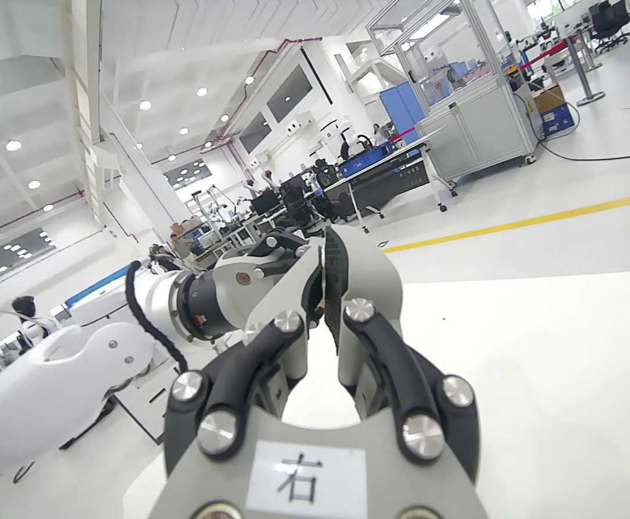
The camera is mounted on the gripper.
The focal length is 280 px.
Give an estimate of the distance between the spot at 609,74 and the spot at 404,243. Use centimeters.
Roughly 372.1 centimeters.
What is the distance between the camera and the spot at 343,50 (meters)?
Roughly 5.648 meters.
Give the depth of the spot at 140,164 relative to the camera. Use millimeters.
Roughly 4269 millimeters.
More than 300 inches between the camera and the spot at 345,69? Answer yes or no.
No.
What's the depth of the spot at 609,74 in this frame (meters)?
Roughly 3.097 meters.
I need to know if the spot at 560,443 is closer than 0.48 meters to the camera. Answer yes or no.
Yes.
